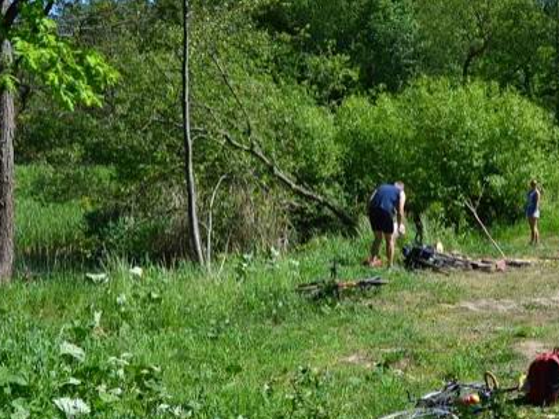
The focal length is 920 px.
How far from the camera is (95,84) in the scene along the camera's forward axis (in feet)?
43.7

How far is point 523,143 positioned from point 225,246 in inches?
331

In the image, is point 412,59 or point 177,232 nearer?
point 177,232

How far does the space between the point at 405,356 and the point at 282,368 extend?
1.41 meters

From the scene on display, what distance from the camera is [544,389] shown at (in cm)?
759

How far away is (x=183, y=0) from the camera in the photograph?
16.2 metres

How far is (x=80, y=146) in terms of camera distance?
70.5 feet

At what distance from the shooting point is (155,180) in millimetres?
20990

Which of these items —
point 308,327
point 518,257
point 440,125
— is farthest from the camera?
point 440,125

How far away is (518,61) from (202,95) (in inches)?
930

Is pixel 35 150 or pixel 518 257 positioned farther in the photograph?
pixel 35 150

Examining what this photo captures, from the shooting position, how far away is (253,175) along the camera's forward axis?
20511 mm

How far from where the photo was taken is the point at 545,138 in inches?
925

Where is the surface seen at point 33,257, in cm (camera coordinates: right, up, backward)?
(-615, -123, -2416)

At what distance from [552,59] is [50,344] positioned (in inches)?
1321

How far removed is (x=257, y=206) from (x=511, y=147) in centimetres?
704

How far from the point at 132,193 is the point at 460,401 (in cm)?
1533

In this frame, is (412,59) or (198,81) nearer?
(198,81)

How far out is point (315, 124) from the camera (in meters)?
21.8

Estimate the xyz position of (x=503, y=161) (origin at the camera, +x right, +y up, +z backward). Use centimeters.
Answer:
(565, 123, -2277)

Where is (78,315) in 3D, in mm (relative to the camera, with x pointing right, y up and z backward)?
(-2432, -1301, -11625)

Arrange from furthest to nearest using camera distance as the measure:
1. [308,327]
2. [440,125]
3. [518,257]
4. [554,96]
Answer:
[554,96] > [440,125] > [518,257] > [308,327]

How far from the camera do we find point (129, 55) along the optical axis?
20.1 metres
